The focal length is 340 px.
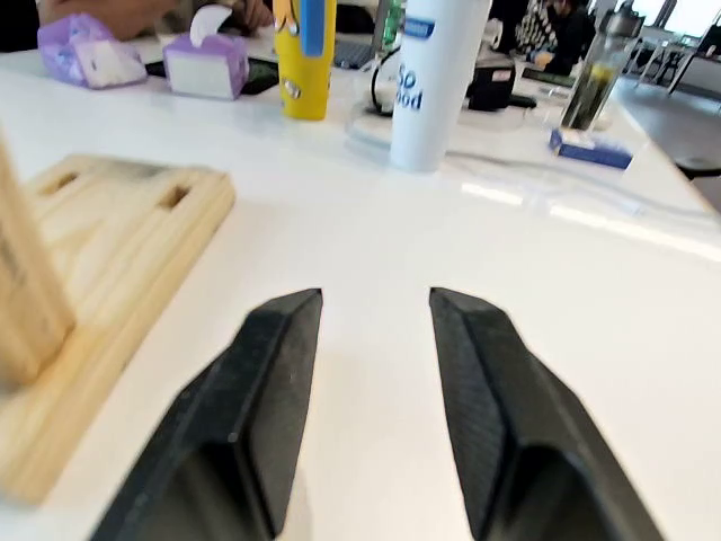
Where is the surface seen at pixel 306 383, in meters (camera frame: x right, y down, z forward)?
(-0.014, 0.023, 0.081)

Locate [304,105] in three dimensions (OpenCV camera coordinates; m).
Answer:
(-0.089, -0.271, 0.509)

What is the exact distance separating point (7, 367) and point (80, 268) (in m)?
0.080

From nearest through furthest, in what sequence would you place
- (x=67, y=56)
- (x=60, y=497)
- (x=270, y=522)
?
(x=270, y=522) < (x=60, y=497) < (x=67, y=56)

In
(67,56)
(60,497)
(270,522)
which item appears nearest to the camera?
(270,522)

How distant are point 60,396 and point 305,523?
0.115 meters

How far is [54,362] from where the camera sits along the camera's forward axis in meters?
0.151

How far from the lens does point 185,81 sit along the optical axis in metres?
0.529

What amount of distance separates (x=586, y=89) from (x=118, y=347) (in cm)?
72.7

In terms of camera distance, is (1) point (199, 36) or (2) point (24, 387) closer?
(2) point (24, 387)

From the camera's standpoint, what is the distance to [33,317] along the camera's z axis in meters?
0.136

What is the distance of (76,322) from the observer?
16.7 centimetres

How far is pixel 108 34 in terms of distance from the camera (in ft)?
1.646

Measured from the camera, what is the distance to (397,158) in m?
0.437

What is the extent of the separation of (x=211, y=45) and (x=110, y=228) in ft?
1.452

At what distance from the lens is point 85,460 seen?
14.4 cm

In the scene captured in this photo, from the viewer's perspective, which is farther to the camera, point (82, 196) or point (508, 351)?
point (82, 196)

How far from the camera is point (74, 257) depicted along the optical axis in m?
0.201

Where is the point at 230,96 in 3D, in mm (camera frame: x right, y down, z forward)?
(-213, -303, 542)

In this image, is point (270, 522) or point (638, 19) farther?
point (638, 19)

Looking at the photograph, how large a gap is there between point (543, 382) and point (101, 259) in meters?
0.238

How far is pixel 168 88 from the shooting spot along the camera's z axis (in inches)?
21.89

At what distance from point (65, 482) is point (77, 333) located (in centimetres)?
6.6
